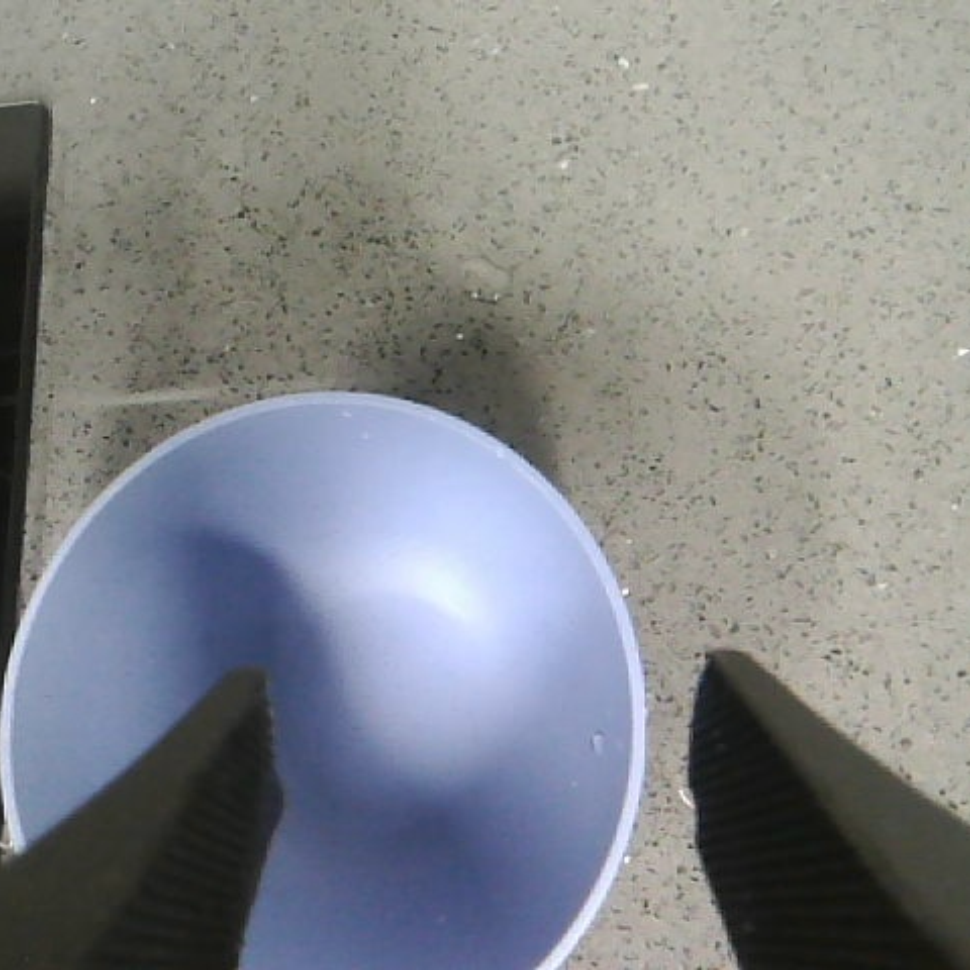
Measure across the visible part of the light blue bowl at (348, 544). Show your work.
Physical size ≈ 14.9 cm
Edge pixels: (7, 682), (641, 682)
Size in the image = 641 - 7 = 634 px
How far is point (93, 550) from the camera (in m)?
0.252
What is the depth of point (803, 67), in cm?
32.7
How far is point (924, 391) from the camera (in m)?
0.296
